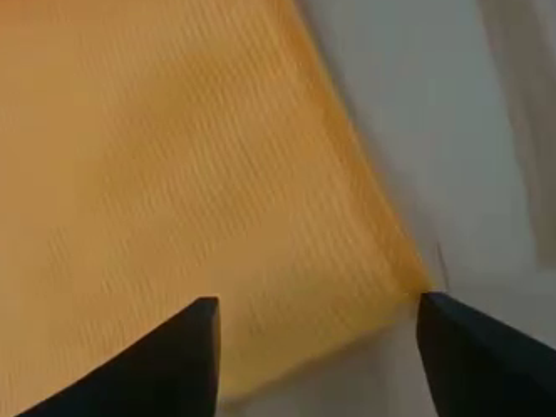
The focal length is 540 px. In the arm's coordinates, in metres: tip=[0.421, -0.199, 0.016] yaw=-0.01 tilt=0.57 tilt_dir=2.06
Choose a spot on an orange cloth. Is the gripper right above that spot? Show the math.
Orange cloth: at (44, 151)
Spot straight below the gripper: (330, 317)
Offset right in the image ≈ -0.079 m
Offset up in the image ≈ 0.045 m
Image right, in the arm's axes = (cos(yaw), sin(yaw)) = (cos(-0.01), sin(-0.01)) = (1.000, -0.010)
Image up, in the arm's axes = (-sin(yaw), cos(yaw)) = (0.010, 1.000)
Move = offset right × image right + offset up × image up = -0.079 × (1.000, -0.010) + 0.045 × (0.010, 1.000) = (-0.079, 0.046) m
Target = tip + move = (0.421, -0.199) + (-0.079, 0.046) = (0.342, -0.153) m
Length of the move = √((-0.079)² + 0.046²) = 0.091 m
Lined up (within 0.02 m)? 0.091 ≥ 0.02, so no
